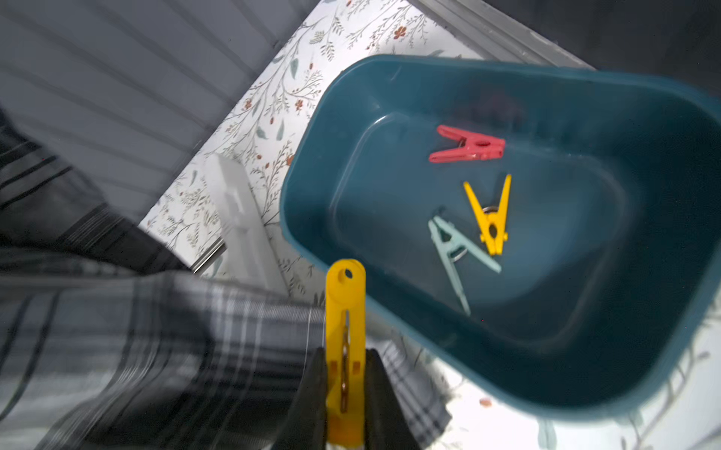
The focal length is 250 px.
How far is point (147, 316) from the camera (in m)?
0.141
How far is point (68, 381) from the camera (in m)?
0.111
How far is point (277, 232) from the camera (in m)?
0.308
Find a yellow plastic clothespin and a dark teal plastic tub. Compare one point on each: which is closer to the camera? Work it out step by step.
Yellow plastic clothespin: pixel (346, 308), depth ≈ 8.3 cm
Dark teal plastic tub: pixel (643, 234), depth ≈ 14.6 cm
Comparison: 8.3 < 14.6
Answer: yellow plastic clothespin
